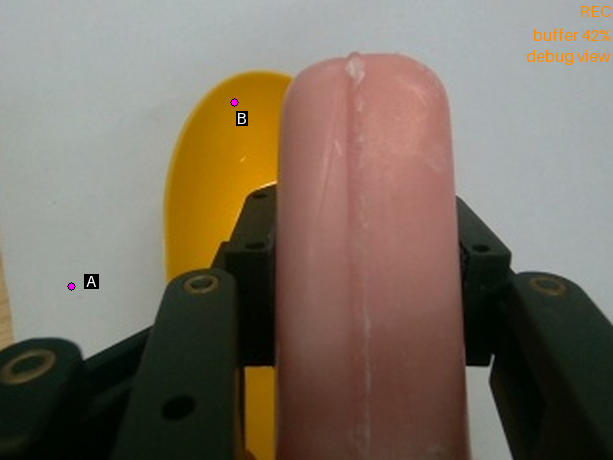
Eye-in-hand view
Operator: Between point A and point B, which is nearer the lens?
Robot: Point B sits closer.
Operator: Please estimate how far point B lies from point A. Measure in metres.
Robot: It's about 0.102 m.
